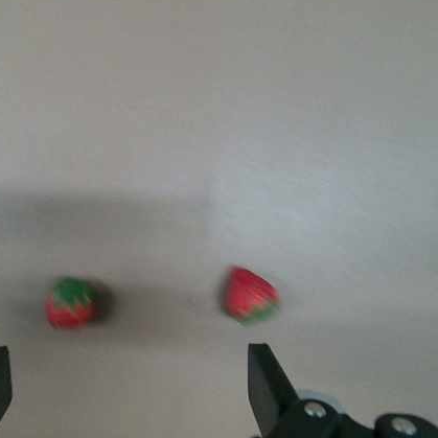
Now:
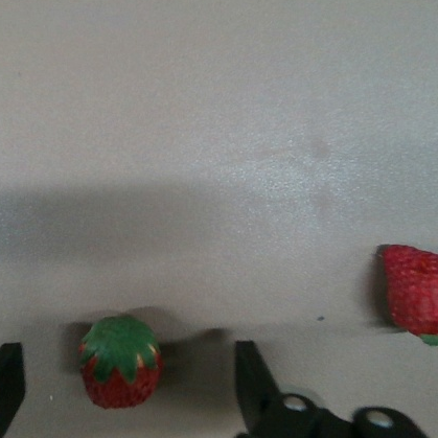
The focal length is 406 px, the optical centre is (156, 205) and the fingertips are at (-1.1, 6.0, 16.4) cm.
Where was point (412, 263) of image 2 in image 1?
[240, 278]
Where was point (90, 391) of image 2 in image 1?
[49, 318]
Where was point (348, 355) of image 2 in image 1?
[200, 324]
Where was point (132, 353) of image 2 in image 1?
[76, 298]
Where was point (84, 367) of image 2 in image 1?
[49, 302]
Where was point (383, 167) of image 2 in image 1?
[241, 220]
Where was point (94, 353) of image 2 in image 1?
[56, 295]
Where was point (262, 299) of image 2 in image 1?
[159, 283]
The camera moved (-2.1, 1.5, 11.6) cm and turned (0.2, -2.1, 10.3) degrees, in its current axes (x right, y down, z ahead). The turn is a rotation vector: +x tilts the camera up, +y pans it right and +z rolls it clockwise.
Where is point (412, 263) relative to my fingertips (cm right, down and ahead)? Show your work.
In image 1: (240, 278)
Lens distortion: small
Without the rotation = (240, 278) rotated by (-0.2, 2.1, -10.3) degrees = (268, 262)
Disparity in x = 268 − 412 = -144 px
Pixels from centre = 268 − 156 = 112 px
Depth = (focal length × move right − pixels from centre × move ahead) ÷ disparity = (406 × (-2.1) − 112 × 11.6) ÷ (-144) = (-852.6 − 1299.2) ÷ (-144) = -2151.8 ÷ (-144) = 14.9 cm
Right of the camera = (x − centre x) × depth ÷ focal length = (412 − 156) × 14.9 ÷ 406 = 9.4 cm
Down from the camera = (y − centre y) × depth ÷ focal length = (263 − 205) × 14.9 ÷ 406 = 2.1 cm
From the fingertips = (right, down, depth) − fingertips = (9.4, 2.1, 14.9) − (-1.1, 6.0, 16.4) = (10.5, -3.9, -1.5) cm
Would the fingertips close on that exact spot? no
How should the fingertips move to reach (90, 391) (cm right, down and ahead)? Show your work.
In image 1: (49, 318)
Lens distortion: small
Without the rotation = (49, 318) rotated by (-0.2, 2.1, -10.3) degrees = (86, 334)
Disparity in y = 334 − 391 = -57 px
Pixels from centre = 334 − 205 = 129 px
Depth = (focal length × move down − pixels from centre × move ahead) ÷ disparity = (406 × 1.5 − 129 × 11.6) ÷ (-57) = (609 − 1496.4) ÷ (-57) = -887.4 ÷ (-57) = 15.6 cm
Right of the camera = (x − centre x) × depth ÷ focal length = (90 − 156) × 15.6 ÷ 406 = -2.5 cm
Down from the camera = (y − centre y) × depth ÷ focal length = (391 − 205) × 15.6 ÷ 406 = 7.1 cm
From the fingertips = (right, down, depth) − fingertips = (-2.5, 7.1, 15.6) − (-1.1, 6.0, 16.4) = (-1.4, 1.1, -0.8) cm
Would the fingertips close on that exact spot? maybe
